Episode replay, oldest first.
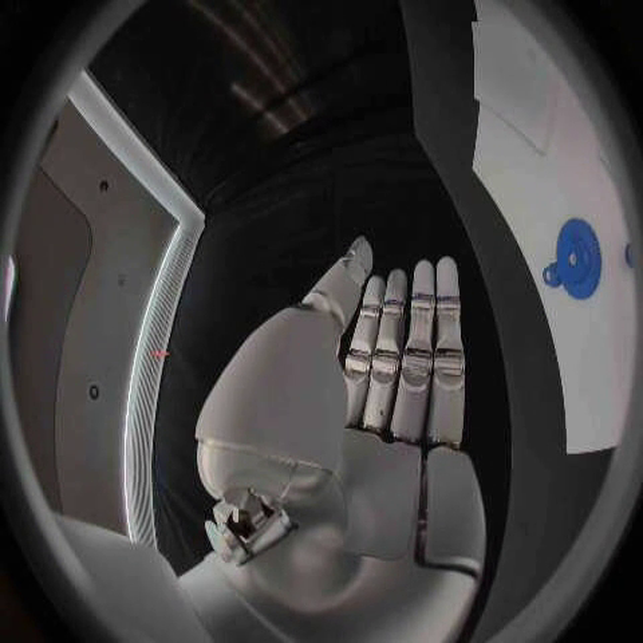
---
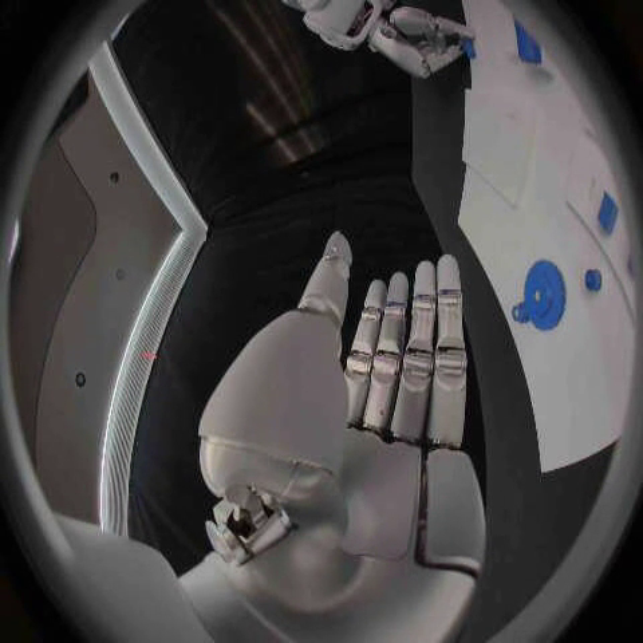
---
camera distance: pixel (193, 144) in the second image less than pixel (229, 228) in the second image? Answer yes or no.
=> Yes
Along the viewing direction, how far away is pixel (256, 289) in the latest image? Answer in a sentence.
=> That's 101 centimetres.
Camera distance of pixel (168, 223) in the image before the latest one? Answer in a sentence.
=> I'd say 113 centimetres.
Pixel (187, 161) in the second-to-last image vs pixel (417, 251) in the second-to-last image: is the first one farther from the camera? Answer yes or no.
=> Yes
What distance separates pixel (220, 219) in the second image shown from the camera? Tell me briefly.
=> Around 153 centimetres.
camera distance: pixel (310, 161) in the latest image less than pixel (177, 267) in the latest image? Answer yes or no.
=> Yes
